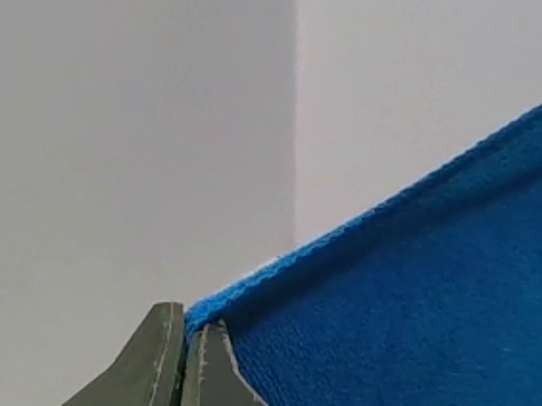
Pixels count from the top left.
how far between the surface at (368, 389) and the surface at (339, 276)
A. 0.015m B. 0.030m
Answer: B. 0.030m
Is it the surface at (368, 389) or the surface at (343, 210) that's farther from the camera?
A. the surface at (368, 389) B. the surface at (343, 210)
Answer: B. the surface at (343, 210)
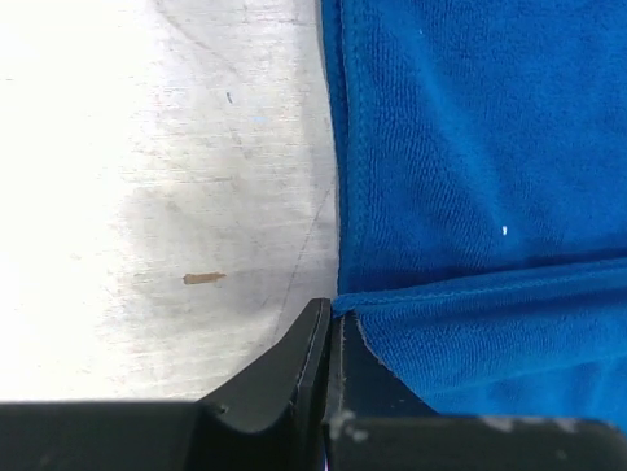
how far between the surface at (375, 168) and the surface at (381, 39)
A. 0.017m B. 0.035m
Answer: B. 0.035m
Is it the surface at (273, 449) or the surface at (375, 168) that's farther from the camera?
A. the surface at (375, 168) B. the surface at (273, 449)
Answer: A. the surface at (375, 168)
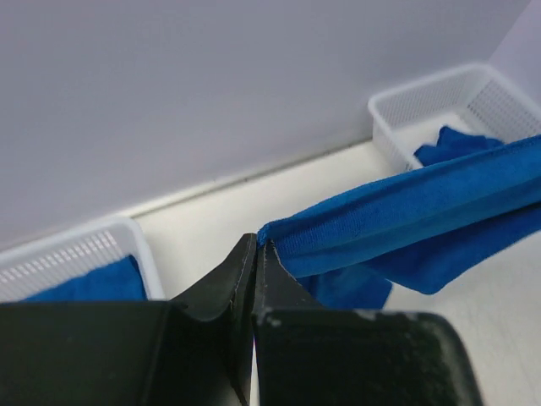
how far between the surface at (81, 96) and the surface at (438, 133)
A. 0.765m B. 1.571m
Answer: A. 0.765m
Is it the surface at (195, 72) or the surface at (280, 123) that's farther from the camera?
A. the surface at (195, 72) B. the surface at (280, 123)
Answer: B. the surface at (280, 123)
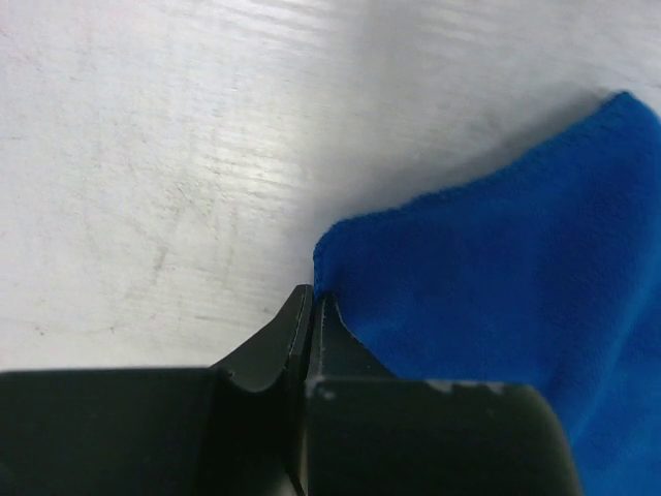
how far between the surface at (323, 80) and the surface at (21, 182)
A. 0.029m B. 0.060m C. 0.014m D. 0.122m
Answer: D. 0.122m
